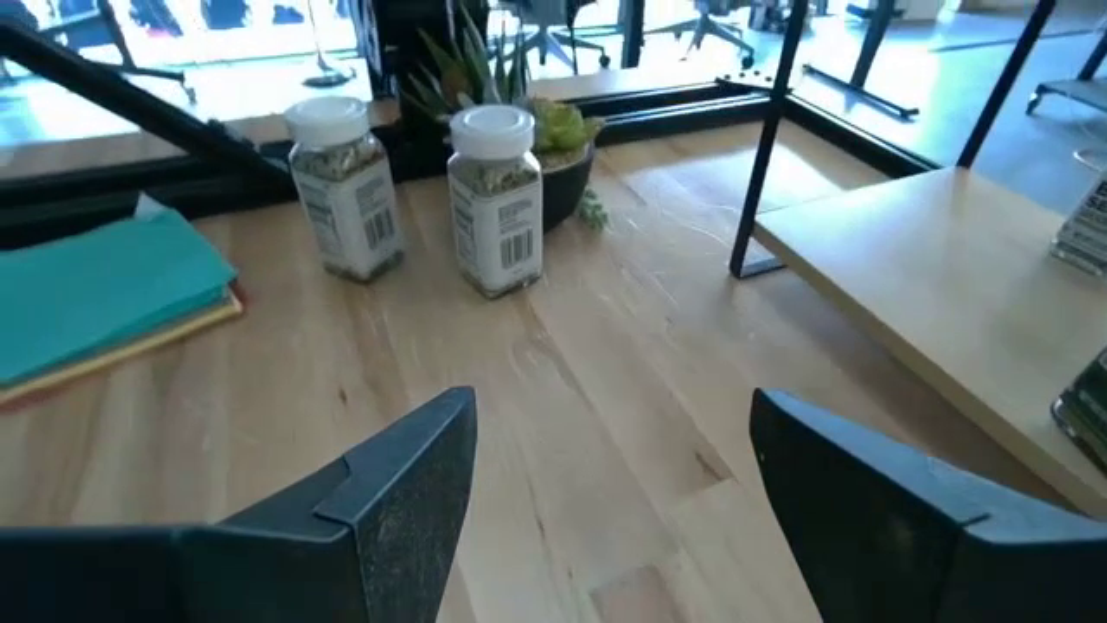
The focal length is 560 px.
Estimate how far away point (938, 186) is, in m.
0.391
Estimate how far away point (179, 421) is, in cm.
27.8
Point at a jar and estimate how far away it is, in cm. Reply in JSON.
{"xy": [493, 165], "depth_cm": 30.1}
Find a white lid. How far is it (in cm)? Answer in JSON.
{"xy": [490, 128], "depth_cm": 29.4}
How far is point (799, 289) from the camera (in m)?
0.371
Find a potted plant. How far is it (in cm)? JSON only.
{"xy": [471, 83], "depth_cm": 36.5}
